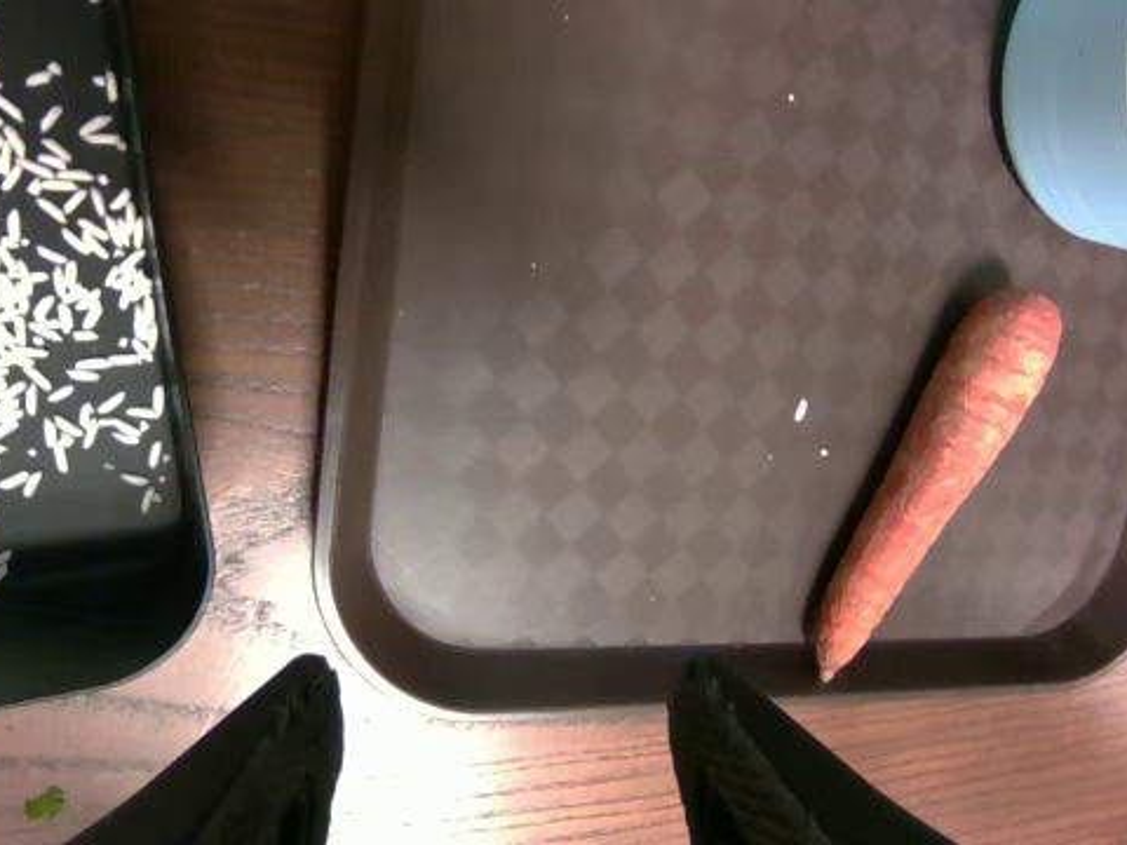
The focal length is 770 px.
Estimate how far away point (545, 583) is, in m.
0.215
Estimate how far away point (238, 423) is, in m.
0.184
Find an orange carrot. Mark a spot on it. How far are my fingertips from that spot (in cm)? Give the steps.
Where the fingertips would meet: at (491, 693), depth ≈ 9.5 cm
Orange carrot: at (1006, 339), depth ≈ 21.1 cm
Ahead = object depth − fingertip depth = 21.1 − 9.5 = 11.6 cm
Right of the fingertips ≈ 14.3 cm
Down from the fingertips ≈ -5.7 cm
Straight-line distance = √(ahead² + right² + down²) = √(11.6² + 14.3² + (-5.7)²) = 19.3 cm
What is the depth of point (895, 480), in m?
0.225
